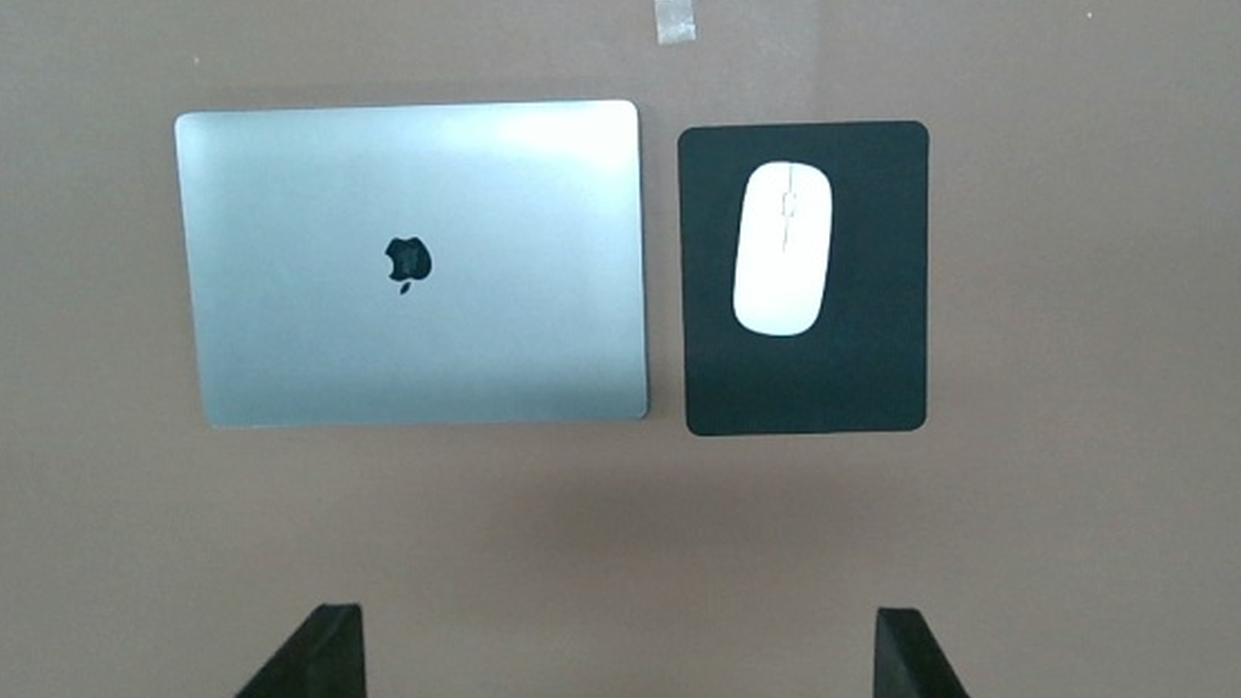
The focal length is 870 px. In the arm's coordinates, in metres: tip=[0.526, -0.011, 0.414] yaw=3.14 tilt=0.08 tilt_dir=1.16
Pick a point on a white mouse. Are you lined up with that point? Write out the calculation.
White mouse: pixel (785, 229)
Spot straight below the gripper: (680, 291)
Gap right in the picture: about 0.070 m
Gap up in the picture: about 0.040 m
Picture right, in the arm's axes = (cos(yaw), sin(yaw)) = (cos(3.14), sin(3.14)) = (-1.000, 0.002)
Picture up, in the arm's axes = (-sin(yaw), cos(yaw)) = (-0.002, -1.000)
Move = gap right * picture right + gap up * picture up = 0.070 * (-1.000, 0.002) + 0.040 * (-0.002, -1.000) = (-0.070, -0.040) m
Goal = tip + move = (0.526, -0.011) + (-0.070, -0.040) = (0.456, -0.051) m
Distance to move = sqrt((-0.070)^2 + (-0.040)^2) = 0.081 m
Lined up (within 0.02 m)? 0.081 >= 0.02, so no
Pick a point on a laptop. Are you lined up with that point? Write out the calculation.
Laptop: pixel (428, 262)
Spot straight below the gripper: (680, 291)
Gap right in the picture: about -0.165 m
Gap up in the picture: about 0.024 m
Picture right, in the arm's axes = (cos(yaw), sin(yaw)) = (cos(3.14), sin(3.14)) = (-1.000, 0.002)
Picture up, in the arm's axes = (-sin(yaw), cos(yaw)) = (-0.002, -1.000)
Move = gap right * picture right + gap up * picture up = -0.165 * (-1.000, 0.002) + 0.024 * (-0.002, -1.000) = (0.165, -0.024) m
Goal = tip + move = (0.526, -0.011) + (0.165, -0.024) = (0.691, -0.035) m
Distance to move = sqrt(0.165^2 + (-0.024)^2) = 0.167 m
Lined up (within 0.02 m)? 0.167 >= 0.02, so no
